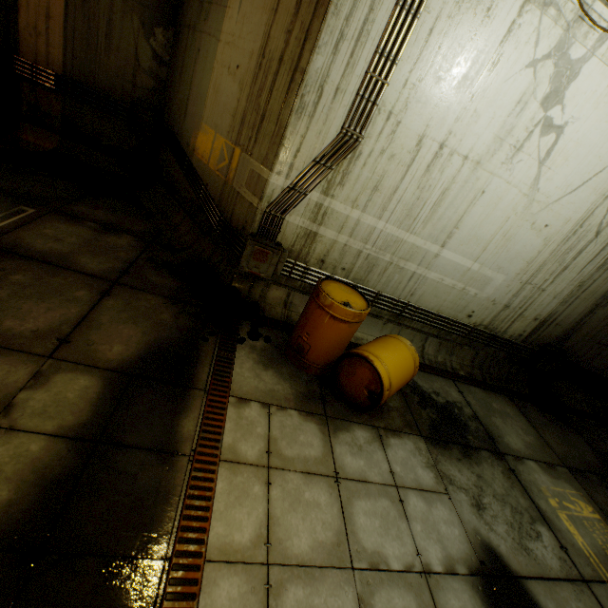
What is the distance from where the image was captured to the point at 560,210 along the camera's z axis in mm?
4891

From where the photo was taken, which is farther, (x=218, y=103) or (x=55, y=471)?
(x=218, y=103)

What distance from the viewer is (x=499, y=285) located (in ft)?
18.3

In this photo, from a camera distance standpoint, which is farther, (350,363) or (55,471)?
(350,363)

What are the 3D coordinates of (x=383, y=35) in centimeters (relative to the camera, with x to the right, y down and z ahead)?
(91, -309, 350)

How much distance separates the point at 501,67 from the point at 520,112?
647 mm

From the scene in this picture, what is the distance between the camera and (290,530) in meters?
2.58

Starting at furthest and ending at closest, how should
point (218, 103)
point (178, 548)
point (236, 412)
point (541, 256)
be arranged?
point (541, 256)
point (218, 103)
point (236, 412)
point (178, 548)

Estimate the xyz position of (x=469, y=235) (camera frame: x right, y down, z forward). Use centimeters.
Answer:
(272, -113, 499)

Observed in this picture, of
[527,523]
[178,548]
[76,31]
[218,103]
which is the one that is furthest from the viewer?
[76,31]

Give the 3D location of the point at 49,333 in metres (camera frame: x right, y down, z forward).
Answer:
(-2.63, 0.31, 3.15)

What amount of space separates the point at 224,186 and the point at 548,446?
7228 millimetres

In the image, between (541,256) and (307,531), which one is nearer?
(307,531)

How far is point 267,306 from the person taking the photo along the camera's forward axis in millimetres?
5164

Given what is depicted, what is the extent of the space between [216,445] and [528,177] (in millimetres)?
5568

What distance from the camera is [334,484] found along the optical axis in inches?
122

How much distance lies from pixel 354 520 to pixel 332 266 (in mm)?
3461

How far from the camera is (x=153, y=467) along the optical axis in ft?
8.34

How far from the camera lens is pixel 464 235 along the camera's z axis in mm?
4980

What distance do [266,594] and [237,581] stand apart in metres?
0.23

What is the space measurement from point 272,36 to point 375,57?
1.47m

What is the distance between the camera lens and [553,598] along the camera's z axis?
3.08m

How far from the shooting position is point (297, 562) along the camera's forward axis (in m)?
2.42
